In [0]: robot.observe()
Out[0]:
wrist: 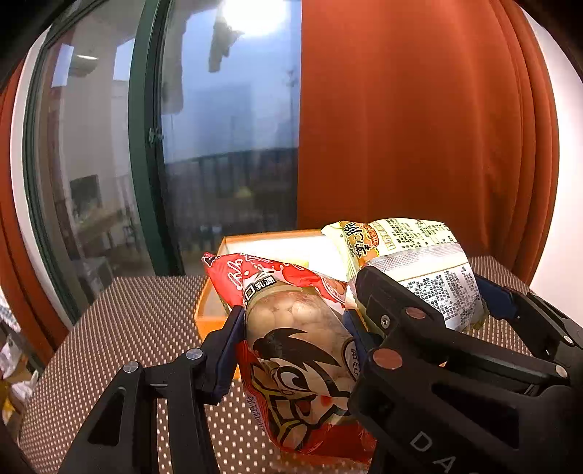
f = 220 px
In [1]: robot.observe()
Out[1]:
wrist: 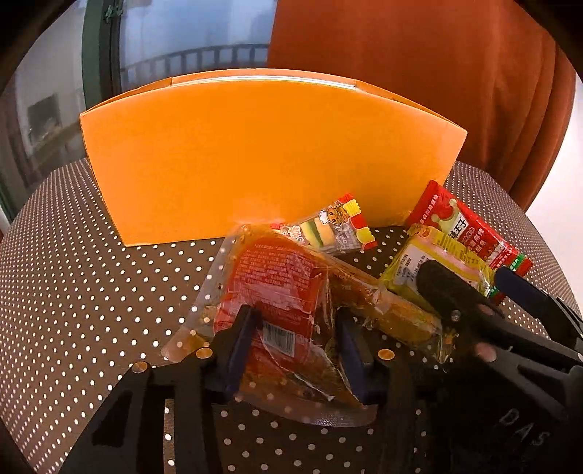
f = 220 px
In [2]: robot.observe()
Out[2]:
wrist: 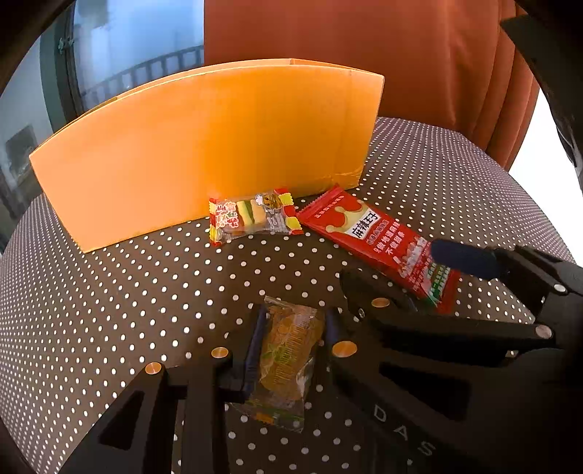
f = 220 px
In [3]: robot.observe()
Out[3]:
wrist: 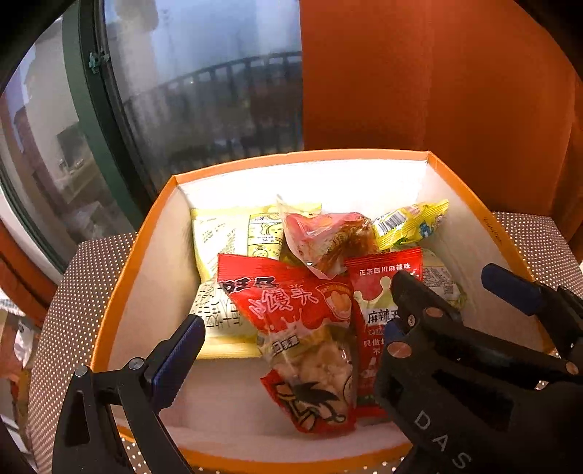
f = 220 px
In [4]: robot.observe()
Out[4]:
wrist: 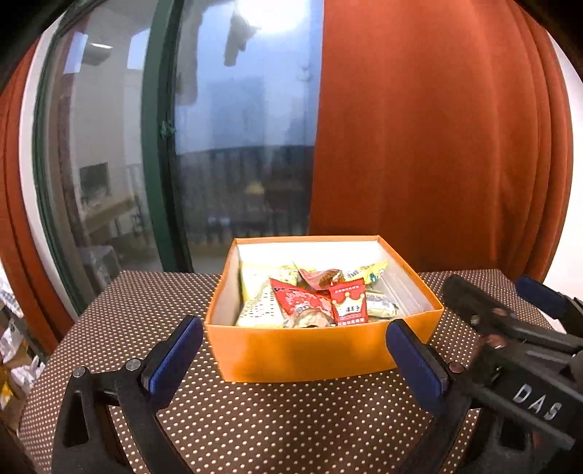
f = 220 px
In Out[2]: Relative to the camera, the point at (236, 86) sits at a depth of 11 cm.
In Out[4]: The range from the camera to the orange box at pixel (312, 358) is 26 cm.
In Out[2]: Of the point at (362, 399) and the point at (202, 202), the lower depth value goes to the point at (362, 399).
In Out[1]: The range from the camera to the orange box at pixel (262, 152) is 12 cm.
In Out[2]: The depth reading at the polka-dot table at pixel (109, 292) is 13 cm.
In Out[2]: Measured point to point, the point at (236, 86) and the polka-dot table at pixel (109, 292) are 17 cm apart.
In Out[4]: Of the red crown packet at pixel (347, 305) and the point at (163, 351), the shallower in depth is the point at (163, 351).
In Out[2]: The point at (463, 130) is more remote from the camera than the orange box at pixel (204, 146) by 30 cm.
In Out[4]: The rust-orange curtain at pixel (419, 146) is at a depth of 37 cm.
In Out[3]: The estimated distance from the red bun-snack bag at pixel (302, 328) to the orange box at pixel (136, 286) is 12 cm.
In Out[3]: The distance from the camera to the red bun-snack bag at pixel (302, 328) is 14 cm.
